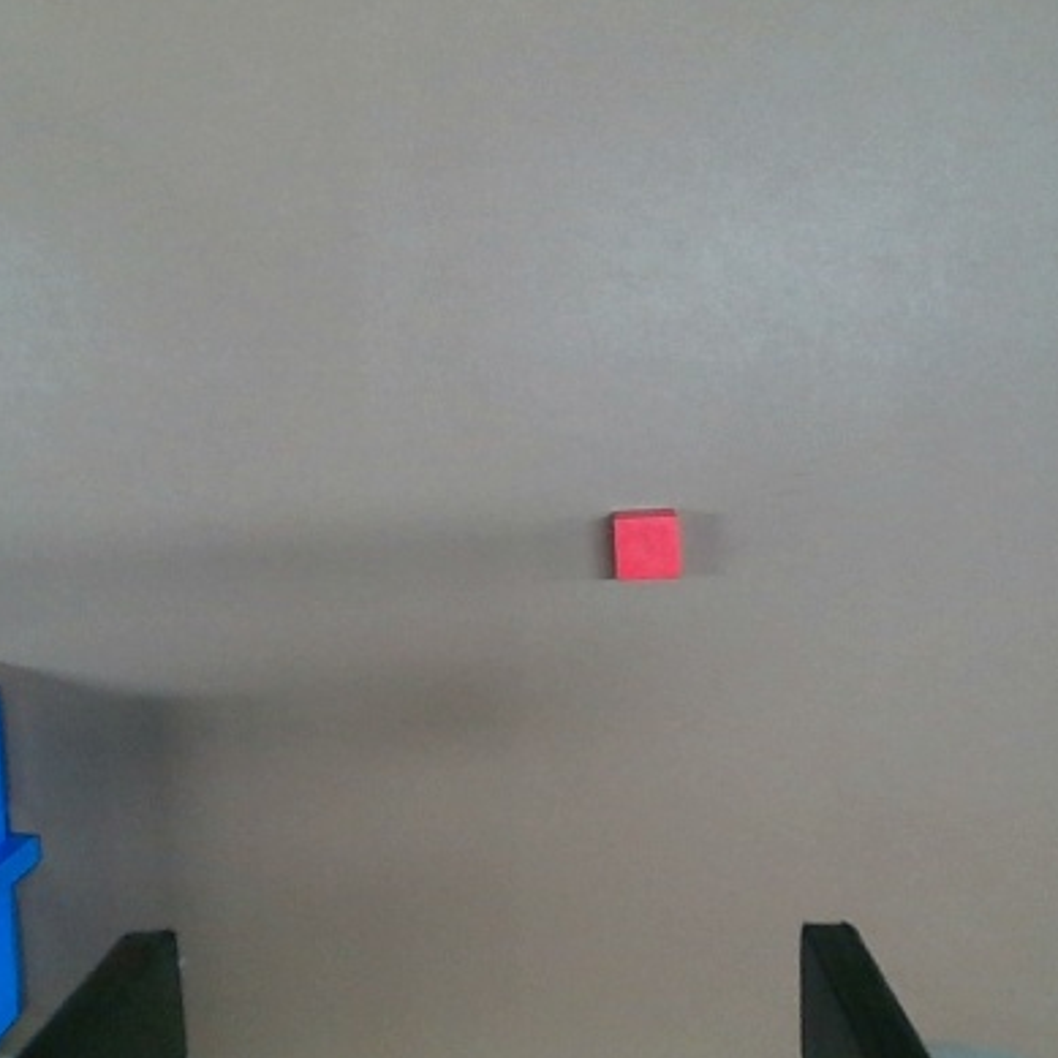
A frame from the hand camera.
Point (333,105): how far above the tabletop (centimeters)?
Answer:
It's 0.0 cm up.
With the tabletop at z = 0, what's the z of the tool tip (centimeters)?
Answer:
The tips are 45.7 cm up.
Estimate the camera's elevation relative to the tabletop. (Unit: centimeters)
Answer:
It's 60.7 cm up.
